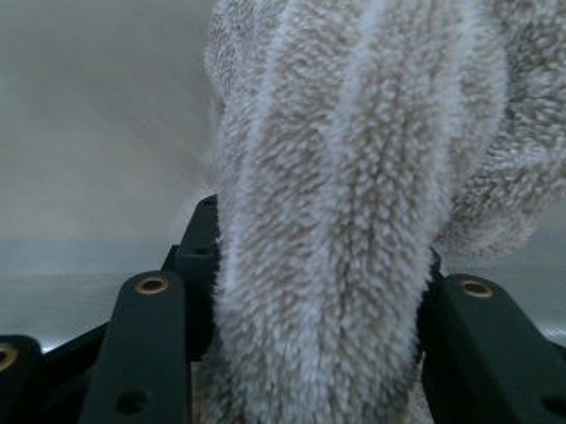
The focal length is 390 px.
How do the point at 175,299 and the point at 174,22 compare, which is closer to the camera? the point at 175,299
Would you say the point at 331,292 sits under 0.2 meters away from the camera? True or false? true
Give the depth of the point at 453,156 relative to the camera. 0.075 meters
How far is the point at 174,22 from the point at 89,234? 0.110 meters
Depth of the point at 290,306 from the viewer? 0.072 meters
